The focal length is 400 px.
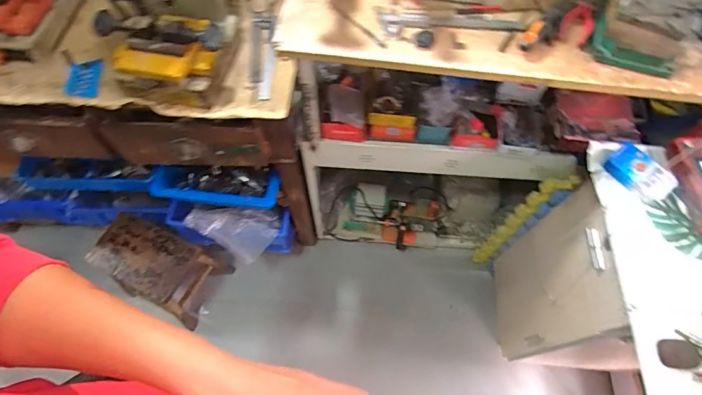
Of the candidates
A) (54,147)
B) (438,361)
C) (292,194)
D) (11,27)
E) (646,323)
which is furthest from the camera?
(438,361)

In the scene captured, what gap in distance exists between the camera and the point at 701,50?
1.925 ft

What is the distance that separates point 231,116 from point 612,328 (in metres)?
0.746

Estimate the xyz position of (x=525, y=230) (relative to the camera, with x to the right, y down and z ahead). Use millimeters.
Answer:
(463, 87, 1050)

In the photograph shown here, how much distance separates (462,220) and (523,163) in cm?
46.4

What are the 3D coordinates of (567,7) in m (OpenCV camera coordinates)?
(0.335, -0.295, 0.607)

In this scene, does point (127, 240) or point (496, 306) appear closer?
point (127, 240)

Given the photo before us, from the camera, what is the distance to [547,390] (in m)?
1.189

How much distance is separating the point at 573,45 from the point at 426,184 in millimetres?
670

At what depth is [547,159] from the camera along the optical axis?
84.8cm

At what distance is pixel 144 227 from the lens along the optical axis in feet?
3.653

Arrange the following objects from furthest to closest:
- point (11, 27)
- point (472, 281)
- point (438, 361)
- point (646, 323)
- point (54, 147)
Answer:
point (472, 281) → point (438, 361) → point (54, 147) → point (11, 27) → point (646, 323)

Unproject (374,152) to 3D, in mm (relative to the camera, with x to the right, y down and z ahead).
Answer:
(56, -104, 921)

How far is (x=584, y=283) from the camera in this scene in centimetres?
73.8

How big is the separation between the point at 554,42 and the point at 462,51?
5.57 inches

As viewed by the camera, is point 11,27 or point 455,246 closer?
point 11,27

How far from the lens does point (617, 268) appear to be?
2.077 ft

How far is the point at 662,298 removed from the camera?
59.3cm

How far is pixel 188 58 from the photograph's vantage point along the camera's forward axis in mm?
642

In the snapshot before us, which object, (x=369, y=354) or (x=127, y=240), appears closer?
(x=127, y=240)

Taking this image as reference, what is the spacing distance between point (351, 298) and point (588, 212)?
2.650 feet

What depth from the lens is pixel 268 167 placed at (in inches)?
38.06

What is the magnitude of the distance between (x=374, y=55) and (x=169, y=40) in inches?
13.09
